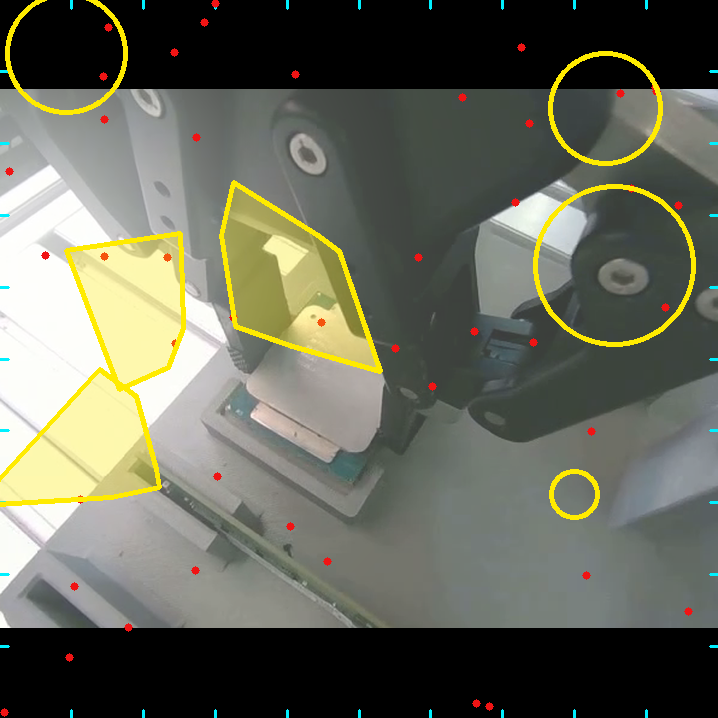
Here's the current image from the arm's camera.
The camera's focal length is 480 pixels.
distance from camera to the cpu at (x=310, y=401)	14.4 centimeters.
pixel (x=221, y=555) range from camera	13.6 centimeters.
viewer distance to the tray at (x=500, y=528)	14.4 centimeters.
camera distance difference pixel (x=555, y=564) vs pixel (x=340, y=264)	5.8 centimeters.
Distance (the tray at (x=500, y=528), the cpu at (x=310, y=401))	6.9 centimeters.
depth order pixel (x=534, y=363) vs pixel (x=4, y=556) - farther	Pixel (x=4, y=556).
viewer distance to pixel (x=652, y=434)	16.0 centimeters.
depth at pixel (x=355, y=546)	14.0 centimeters.
